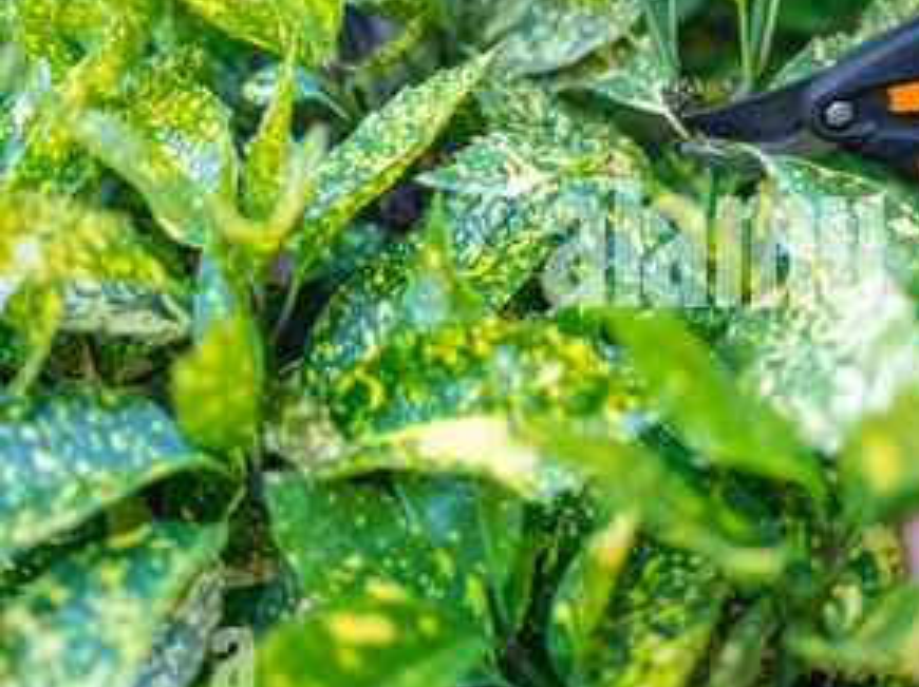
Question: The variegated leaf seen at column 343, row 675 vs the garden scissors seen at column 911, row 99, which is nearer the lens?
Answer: the variegated leaf

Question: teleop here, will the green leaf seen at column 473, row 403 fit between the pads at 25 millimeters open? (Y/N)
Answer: N

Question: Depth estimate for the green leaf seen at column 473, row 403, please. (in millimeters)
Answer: 743 millimeters

